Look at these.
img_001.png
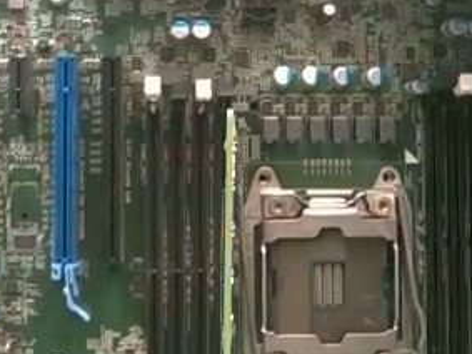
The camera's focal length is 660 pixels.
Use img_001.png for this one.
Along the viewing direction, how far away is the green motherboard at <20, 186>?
287 mm
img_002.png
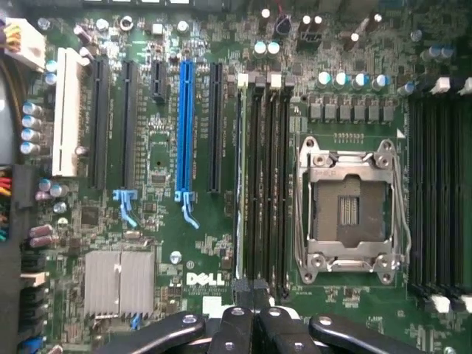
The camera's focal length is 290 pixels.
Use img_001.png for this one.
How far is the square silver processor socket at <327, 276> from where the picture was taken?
295 mm
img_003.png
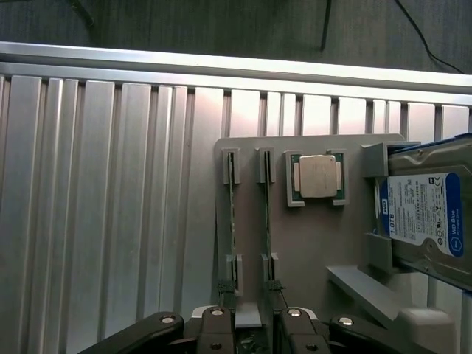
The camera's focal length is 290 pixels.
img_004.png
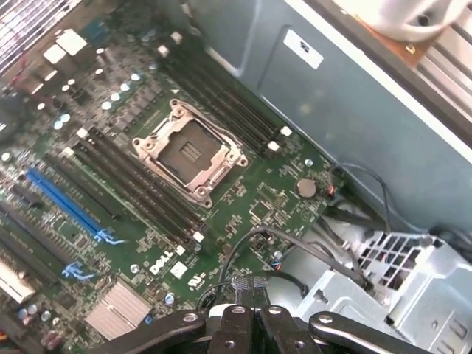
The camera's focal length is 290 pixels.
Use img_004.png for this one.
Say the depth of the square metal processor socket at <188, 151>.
293 mm
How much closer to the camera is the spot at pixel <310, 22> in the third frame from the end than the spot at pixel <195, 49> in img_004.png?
107 mm
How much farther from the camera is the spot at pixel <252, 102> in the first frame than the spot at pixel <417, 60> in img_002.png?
85 mm
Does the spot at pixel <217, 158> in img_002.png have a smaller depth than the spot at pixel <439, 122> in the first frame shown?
yes
